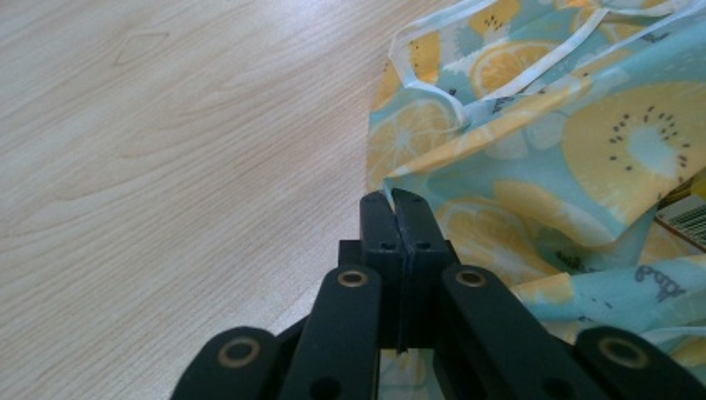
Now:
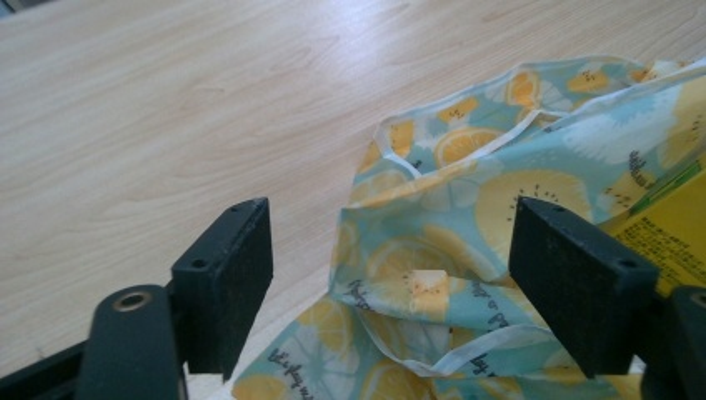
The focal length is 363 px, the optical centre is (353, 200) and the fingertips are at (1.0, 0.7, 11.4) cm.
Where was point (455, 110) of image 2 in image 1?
[491, 16]
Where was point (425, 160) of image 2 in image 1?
[460, 88]
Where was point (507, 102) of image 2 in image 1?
[555, 4]
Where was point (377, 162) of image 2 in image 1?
[397, 93]
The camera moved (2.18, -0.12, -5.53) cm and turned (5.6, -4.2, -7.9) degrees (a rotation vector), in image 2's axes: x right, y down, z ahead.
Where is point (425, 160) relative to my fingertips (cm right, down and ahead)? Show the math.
Match in image 1: (460, 88)
Lens distortion: small
Without the rotation = (460, 88) rotated by (-5.6, 4.2, 7.9) degrees = (499, 141)
Shift in x = 499 - 425 = 74 px
Pixels from centre = 499 - 353 = 146 px
Depth = (focal length · move right - pixels from centre · move ahead) / shift = (363 · 2.18 - 146 · (-5.53)) / 74 = (791.34 - (-807.38)) / 74 = 1598.72 / 74 = 21.6 cm
Right of the camera = (x - centre x) · depth / focal length = (425 - 353) · 21.6 / 363 = 4.3 cm
Down from the camera = (y - centre y) · depth / focal length = (160 - 200) · 21.6 / 363 = -2.4 cm
Offset = (right, down, depth) - fingertips = (4.3, -2.4, 21.6) - (1.0, 0.7, 11.4) = (3.3, -3.1, 10.2) cm
Between the fingers? no
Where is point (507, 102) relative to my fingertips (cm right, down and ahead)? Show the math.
Match in image 1: (555, 4)
Lens distortion: small
Without the rotation = (555, 4) rotated by (-5.6, 4.2, 7.9) degrees = (605, 71)
Shift in x = 605 - 507 = 98 px
Pixels from centre = 605 - 353 = 252 px
Depth = (focal length · move right - pixels from centre · move ahead) / shift = (363 · 2.18 - 252 · (-5.53)) / 98 = (791.34 - (-1393.56)) / 98 = 2184.9 / 98 = 22.3 cm
Right of the camera = (x - centre x) · depth / focal length = (507 - 353) · 22.3 / 363 = 9.5 cm
Down from the camera = (y - centre y) · depth / focal length = (102 - 200) · 22.3 / 363 = -6.0 cm
Offset = (right, down, depth) - fingertips = (9.5, -6.0, 22.3) - (1.0, 0.7, 11.4) = (8.5, -6.7, 10.9) cm
Between the fingers? no
